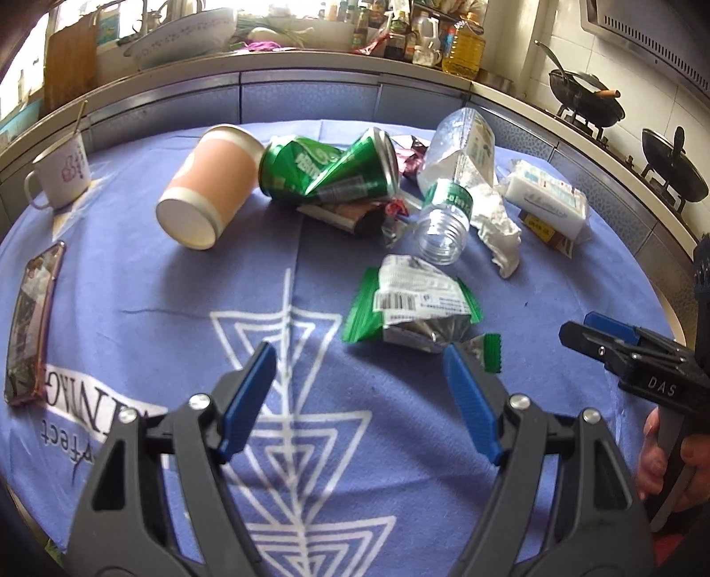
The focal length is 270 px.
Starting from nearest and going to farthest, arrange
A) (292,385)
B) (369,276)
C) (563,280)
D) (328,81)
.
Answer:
(292,385) → (369,276) → (563,280) → (328,81)

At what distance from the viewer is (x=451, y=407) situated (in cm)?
13.3

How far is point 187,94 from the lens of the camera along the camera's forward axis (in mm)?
401

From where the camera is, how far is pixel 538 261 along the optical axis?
23.1 centimetres

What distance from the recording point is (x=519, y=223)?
0.267 m

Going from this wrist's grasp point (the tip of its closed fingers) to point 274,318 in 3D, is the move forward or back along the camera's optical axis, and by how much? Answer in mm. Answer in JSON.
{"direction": "forward", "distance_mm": 24}

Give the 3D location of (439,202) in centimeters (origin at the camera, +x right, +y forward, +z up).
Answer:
(5.8, 18.7, 5.7)

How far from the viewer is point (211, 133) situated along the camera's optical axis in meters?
0.170

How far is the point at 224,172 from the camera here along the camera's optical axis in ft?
0.535

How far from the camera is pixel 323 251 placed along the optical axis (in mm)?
194

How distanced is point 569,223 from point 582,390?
0.527 feet

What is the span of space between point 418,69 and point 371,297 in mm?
804

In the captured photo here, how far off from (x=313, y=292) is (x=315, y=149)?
4.76 inches

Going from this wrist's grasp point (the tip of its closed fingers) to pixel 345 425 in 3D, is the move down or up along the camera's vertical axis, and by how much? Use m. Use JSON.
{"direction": "down", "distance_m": 0.037}

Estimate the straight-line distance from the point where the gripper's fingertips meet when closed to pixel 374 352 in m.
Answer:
0.022

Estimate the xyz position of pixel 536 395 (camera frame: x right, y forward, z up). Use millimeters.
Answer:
(117, 142, -76)

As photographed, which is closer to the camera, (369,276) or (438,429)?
(438,429)

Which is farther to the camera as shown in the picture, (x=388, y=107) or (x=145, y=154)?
(x=388, y=107)

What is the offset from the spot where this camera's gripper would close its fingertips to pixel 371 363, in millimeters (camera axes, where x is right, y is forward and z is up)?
(7, 14, -10)

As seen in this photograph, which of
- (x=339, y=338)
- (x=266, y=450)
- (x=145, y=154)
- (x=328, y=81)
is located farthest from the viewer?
(x=328, y=81)

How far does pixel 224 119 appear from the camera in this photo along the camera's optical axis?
1.617 feet

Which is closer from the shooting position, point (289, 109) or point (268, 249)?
point (268, 249)

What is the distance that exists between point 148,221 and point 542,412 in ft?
0.965

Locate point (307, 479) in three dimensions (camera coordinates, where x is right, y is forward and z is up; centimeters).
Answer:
(-2.5, 10.2, -9.3)

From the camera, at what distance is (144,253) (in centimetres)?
16.8

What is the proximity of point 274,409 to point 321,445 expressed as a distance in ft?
0.097

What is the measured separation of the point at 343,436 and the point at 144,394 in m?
0.114
